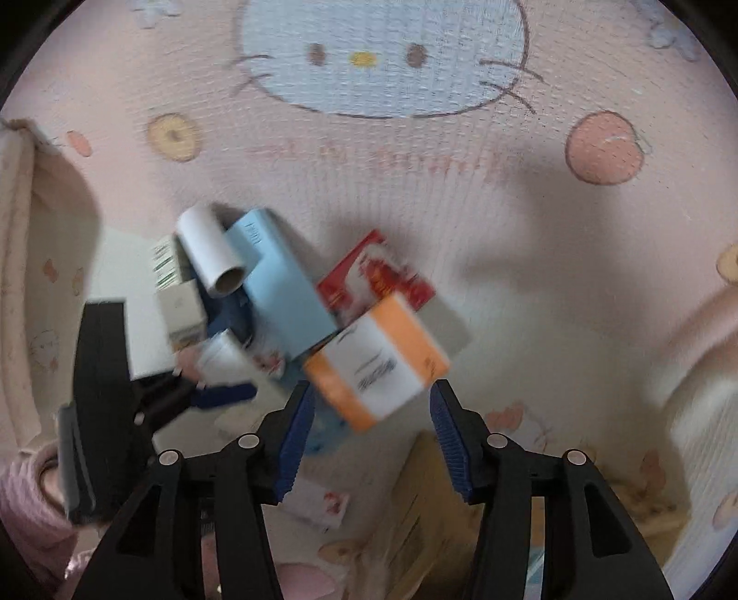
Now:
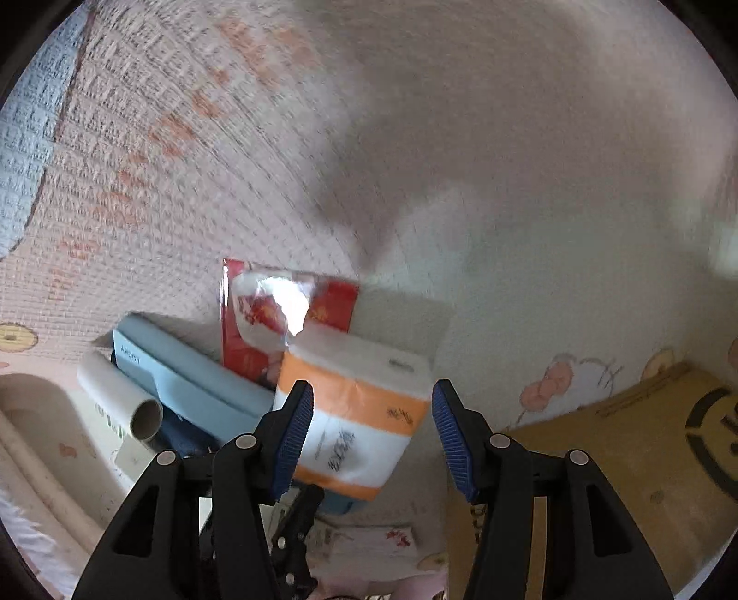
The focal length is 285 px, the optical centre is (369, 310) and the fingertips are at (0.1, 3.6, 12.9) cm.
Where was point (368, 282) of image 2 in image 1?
[441, 295]
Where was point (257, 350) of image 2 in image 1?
[348, 294]
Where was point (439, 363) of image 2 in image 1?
[452, 362]
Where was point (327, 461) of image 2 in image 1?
[361, 379]
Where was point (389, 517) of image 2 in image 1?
[337, 477]
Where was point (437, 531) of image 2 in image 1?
[368, 512]
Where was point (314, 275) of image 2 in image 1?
[417, 273]
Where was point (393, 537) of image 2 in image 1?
[328, 500]
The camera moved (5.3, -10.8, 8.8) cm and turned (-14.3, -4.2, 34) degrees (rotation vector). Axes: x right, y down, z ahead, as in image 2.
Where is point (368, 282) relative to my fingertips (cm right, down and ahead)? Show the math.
Same point in image 1: (441, 295)
Lens distortion: small
With the camera's turn undone = (441, 295) rotated by (14.3, 4.2, -34) degrees = (424, 176)
Disparity in y = 176 − 282 = -106 px
Pixels from centre = 176 − 310 = -134 px
Depth = (focal length × move down − pixels from centre × move ahead) ÷ disparity = (285 × (-10.8) − (-134) × 8.8) ÷ (-106) = (-3078 − (-1179.2)) ÷ (-106) = -1898.8 ÷ (-106) = 17.9 cm
Right of the camera = (x − centre x) × depth ÷ focal length = (368 − 369) × 17.9 ÷ 285 = -0.1 cm
Down from the camera = (y − centre y) × depth ÷ focal length = (282 − 310) × 17.9 ÷ 285 = -1.8 cm
From the fingertips = (right, down, depth) − fingertips = (-0.1, -1.8, 17.9) − (0.1, 3.6, 12.9) = (-0.2, -5.4, 5.0) cm
Between the fingers? no
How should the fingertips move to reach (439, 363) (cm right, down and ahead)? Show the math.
Same point in image 1: (452, 362)
Lens distortion: small
With the camera's turn undone = (452, 362) rotated by (14.3, 4.2, -34) degrees = (469, 231)
Disparity in y = 231 − 363 = -132 px
Pixels from centre = 231 − 310 = -79 px
Depth = (focal length × move down − pixels from centre × move ahead) ÷ disparity = (285 × (-10.8) − (-79) × 8.8) ÷ (-132) = (-3078 − (-695.2)) ÷ (-132) = -2382.8 ÷ (-132) = 18.1 cm
Right of the camera ≈ 4.6 cm
Down from the camera ≈ 3.4 cm
From the fingertips = (right, down, depth) − fingertips = (4.6, 3.4, 18.1) − (0.1, 3.6, 12.9) = (4.5, -0.2, 5.2) cm
Between the fingers? no
